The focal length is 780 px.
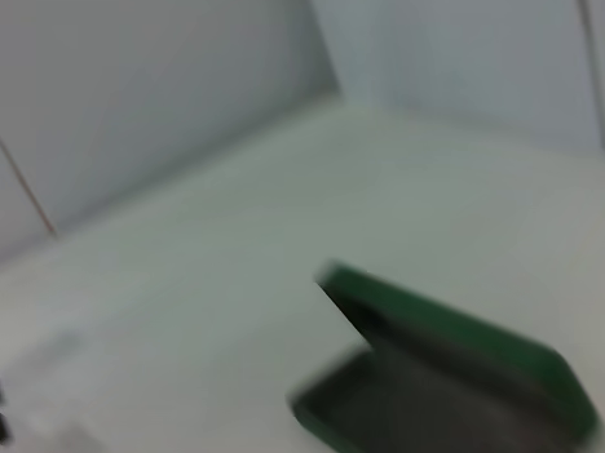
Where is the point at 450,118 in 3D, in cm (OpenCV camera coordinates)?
(13.7, -10.1, 73.5)

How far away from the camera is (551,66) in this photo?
0.58 m

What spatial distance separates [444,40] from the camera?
683mm

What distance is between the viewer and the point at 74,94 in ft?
2.58

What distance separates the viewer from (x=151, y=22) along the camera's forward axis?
2.635 feet

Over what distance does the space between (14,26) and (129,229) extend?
215mm

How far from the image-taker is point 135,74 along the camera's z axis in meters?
0.81

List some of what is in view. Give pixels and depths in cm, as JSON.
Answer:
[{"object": "open case", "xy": [453, 421], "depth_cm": 40.3}]

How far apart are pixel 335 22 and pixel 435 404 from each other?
52.2 cm

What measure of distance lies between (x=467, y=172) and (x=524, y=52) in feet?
0.33

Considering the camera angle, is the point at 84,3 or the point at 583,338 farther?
the point at 84,3

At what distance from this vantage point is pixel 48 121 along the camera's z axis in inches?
30.86

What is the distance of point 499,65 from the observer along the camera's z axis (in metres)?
0.63

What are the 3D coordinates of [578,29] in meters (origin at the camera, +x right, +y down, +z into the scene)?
(0.186, -0.133, 0.541)

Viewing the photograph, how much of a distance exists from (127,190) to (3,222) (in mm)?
131

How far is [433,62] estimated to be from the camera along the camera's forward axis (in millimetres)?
714

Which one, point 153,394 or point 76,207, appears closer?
point 153,394
